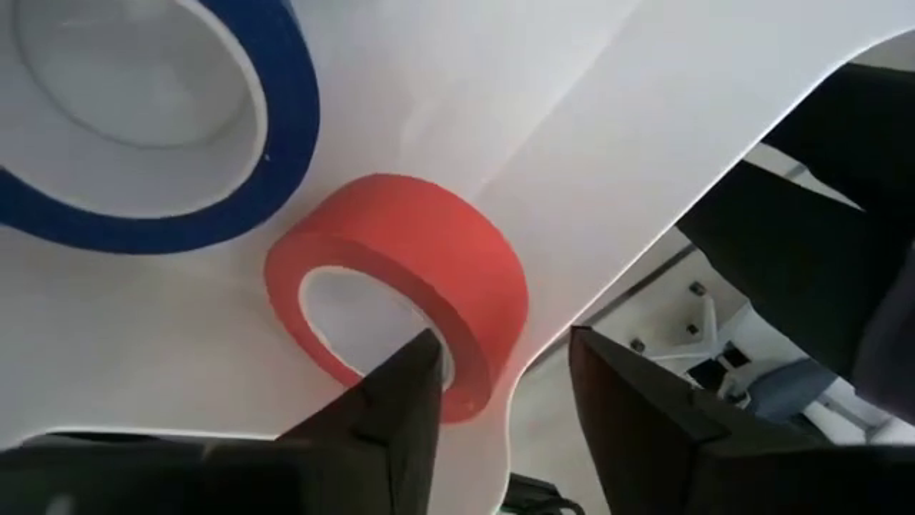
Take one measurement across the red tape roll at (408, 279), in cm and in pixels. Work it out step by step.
True size: about 5.6 cm
Edge pixels: (285, 236), (515, 342)
Apparent size = sqrt((515 - 285)^2 + (342 - 236)^2) = 253 px
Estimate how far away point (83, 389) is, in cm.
8.1
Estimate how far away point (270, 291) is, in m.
0.114
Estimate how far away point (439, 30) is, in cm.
11.7
